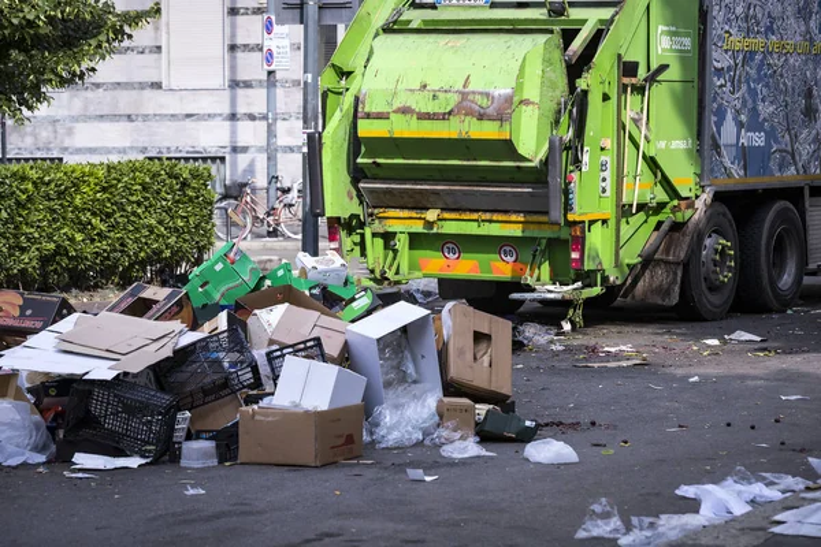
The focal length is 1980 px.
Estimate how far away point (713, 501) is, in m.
7.784
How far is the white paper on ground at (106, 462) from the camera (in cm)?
908.6
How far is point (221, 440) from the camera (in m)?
9.258
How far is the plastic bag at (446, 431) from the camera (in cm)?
969.2
